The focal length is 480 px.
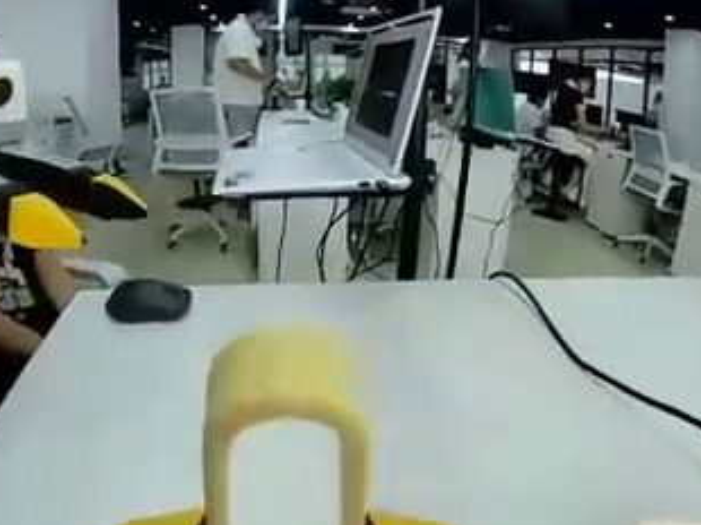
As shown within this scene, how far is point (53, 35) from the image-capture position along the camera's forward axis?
11.328 feet

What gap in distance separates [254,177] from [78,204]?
0.373 metres

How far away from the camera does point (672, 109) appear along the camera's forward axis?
4.160 m

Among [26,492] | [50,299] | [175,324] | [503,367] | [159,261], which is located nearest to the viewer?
[26,492]

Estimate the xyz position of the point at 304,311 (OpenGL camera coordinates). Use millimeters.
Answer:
(-52, -55, -532)

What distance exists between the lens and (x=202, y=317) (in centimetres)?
49.9

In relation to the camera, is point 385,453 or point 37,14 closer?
point 385,453

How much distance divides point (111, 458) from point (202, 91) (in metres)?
2.490

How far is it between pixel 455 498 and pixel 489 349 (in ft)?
0.700

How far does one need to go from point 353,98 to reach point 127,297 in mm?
607

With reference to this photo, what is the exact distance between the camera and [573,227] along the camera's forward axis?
385.7 centimetres

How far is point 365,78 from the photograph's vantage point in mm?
844

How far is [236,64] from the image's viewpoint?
316.7cm

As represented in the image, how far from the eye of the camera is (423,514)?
10.75 inches

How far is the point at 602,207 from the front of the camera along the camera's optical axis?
369.2cm

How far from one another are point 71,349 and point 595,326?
606 mm

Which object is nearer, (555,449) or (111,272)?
(555,449)

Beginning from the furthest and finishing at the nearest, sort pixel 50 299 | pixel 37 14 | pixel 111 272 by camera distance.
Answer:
pixel 37 14 → pixel 111 272 → pixel 50 299

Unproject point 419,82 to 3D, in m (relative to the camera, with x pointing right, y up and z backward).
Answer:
(0.096, 0.237, -0.595)

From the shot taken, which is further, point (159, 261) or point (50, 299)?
point (159, 261)

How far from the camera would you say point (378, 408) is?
1.235 feet

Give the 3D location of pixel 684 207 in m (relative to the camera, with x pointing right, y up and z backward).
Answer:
(2.486, 0.454, -2.874)

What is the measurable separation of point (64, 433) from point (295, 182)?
433 millimetres
